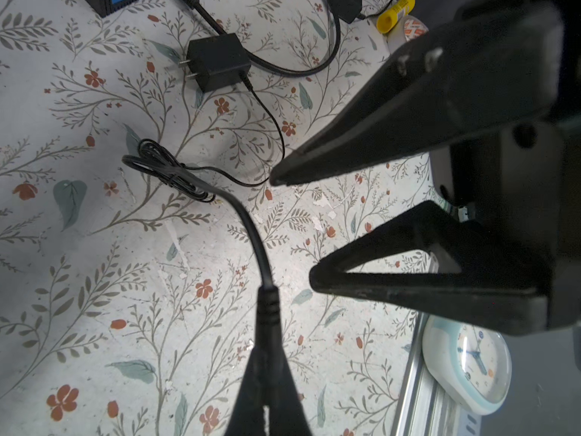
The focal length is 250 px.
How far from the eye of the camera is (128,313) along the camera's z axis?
0.565ft

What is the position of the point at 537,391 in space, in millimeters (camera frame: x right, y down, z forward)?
(361, 239, 417)

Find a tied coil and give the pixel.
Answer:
[173,176]

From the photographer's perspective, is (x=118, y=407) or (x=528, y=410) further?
(x=528, y=410)

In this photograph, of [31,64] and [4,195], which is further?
[31,64]

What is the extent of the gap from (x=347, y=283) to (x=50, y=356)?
18.7 centimetres

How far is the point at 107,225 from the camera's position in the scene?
175 mm

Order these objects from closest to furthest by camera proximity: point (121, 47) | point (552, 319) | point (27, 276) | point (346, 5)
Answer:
1. point (552, 319)
2. point (27, 276)
3. point (121, 47)
4. point (346, 5)

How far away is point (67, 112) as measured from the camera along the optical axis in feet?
0.576

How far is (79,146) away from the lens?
176mm

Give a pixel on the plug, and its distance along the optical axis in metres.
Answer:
[268,306], 0.068 metres

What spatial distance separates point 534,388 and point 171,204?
559 millimetres

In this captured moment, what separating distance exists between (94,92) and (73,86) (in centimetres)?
1.4

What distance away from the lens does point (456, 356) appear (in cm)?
29.3

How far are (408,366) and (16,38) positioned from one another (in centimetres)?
45.3

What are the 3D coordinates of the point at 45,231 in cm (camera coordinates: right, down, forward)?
(-16.6, 0.9, 15.6)

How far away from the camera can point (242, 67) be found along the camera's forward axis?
9.34 inches

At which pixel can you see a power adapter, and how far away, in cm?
(219, 61), 22.4 cm

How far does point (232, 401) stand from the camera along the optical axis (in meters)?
0.197

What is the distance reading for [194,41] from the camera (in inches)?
8.49
